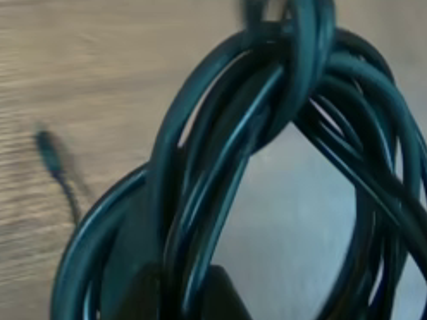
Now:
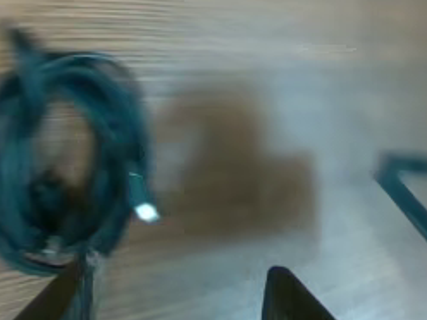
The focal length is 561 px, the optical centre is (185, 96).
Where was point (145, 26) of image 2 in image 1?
[121, 152]
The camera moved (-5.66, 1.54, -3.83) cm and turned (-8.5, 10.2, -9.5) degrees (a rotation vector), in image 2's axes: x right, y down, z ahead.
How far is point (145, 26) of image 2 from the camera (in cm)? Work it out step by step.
In image 1: (121, 152)
Lens distortion: small
Corrected for the turn = (121, 152) rotated by (8.5, -10.2, 9.5) degrees = (15, 49)
Parallax in x = 15 − 145 = -130 px
Pixels from centre = 15 − 185 = -170 px
Depth = (focal length × move right − pixels from centre × move ahead) ÷ parallax = (561 × (-5.66) − (-170) × (-3.83)) ÷ (-130) = (-3175.26 − 651.1) ÷ (-130) = -3826.36 ÷ (-130) = 29.4 cm
